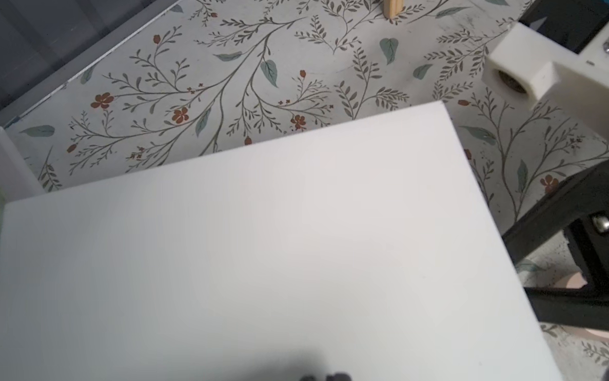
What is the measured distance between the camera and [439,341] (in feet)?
0.338

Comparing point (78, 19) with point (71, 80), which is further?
point (78, 19)

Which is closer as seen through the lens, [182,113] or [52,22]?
[182,113]

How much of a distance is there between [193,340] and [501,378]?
0.304 ft

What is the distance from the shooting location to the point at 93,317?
0.375ft

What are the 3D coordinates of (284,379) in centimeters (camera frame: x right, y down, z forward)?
(-0.6, 5.3, 10.3)

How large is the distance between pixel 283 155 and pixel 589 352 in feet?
0.804

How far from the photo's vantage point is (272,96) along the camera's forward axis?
1.042ft

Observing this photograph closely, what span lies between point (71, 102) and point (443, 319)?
354 mm

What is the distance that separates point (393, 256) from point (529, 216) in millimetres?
80

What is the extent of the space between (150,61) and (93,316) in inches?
11.17

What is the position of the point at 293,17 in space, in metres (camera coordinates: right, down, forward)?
(-0.010, -0.164, 0.355)

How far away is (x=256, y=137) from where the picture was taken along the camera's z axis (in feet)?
0.989

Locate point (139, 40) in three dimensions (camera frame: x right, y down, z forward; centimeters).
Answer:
(-16.0, -13.7, 35.0)

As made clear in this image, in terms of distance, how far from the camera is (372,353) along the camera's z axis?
4.09 inches

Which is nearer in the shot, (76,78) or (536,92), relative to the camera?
(536,92)

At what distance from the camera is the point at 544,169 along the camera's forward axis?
274mm

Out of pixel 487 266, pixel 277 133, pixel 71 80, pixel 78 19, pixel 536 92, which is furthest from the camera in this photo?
pixel 78 19

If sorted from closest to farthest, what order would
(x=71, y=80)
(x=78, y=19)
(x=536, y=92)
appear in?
(x=536, y=92)
(x=71, y=80)
(x=78, y=19)

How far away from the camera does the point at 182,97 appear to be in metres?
0.322

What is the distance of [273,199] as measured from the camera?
126 mm

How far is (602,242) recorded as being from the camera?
0.437 ft

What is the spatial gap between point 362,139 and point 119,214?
93 mm
